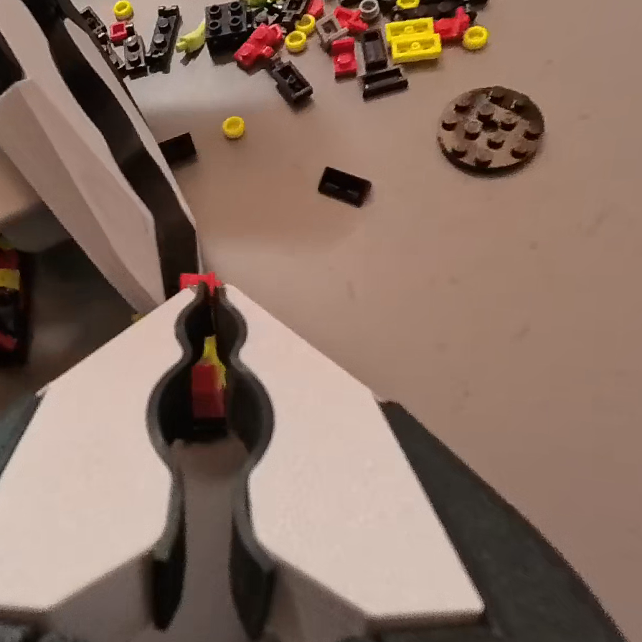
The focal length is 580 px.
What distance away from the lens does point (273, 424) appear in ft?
0.295

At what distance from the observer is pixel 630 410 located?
173 mm

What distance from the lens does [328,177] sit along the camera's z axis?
0.660 feet

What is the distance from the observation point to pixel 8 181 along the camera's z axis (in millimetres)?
135

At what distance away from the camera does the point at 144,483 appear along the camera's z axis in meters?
0.075

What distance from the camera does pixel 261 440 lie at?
9.6 cm

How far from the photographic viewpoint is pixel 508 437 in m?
0.171

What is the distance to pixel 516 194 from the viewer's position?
0.652ft
